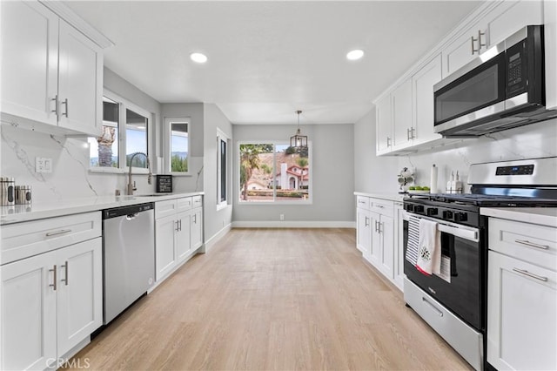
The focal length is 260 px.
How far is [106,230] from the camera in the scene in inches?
74.0

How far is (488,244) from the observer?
1444mm

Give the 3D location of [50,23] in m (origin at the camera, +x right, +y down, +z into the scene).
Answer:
(-1.57, -1.11, 1.81)

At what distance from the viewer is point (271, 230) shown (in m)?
5.97

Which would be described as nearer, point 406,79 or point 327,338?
point 327,338

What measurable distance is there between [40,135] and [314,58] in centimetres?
251

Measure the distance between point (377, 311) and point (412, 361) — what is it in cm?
63

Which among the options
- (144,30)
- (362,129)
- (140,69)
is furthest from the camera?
(362,129)

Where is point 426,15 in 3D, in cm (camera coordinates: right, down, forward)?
(114, -131, 202)

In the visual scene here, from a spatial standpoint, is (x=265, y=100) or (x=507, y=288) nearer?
(x=507, y=288)

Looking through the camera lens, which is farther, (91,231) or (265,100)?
(265,100)

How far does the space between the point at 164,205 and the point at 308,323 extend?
1.91 metres

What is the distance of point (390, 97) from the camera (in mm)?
3418

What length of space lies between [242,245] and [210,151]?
1.70 meters

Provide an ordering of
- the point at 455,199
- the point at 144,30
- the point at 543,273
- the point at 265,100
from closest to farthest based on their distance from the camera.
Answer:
the point at 543,273
the point at 455,199
the point at 144,30
the point at 265,100

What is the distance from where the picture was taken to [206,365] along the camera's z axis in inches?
62.1

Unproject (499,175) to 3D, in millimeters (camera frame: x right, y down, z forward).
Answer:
(1719, -78, 2039)

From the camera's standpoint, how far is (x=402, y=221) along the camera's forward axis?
2.46 metres

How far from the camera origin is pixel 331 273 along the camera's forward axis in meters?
3.15

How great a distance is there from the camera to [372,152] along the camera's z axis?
5129mm

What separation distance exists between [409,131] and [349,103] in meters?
1.90

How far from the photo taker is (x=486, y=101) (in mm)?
1783

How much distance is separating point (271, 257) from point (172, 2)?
3150 millimetres
